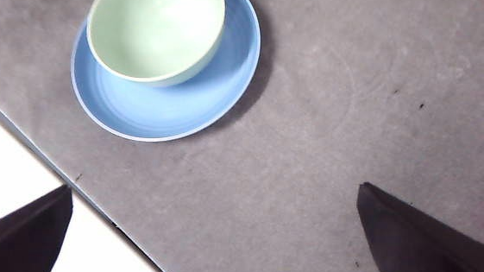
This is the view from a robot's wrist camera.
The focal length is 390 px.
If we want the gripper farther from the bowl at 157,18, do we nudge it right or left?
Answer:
right
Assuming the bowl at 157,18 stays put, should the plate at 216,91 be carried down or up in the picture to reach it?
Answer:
up
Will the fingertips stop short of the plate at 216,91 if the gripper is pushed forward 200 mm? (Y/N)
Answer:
Y
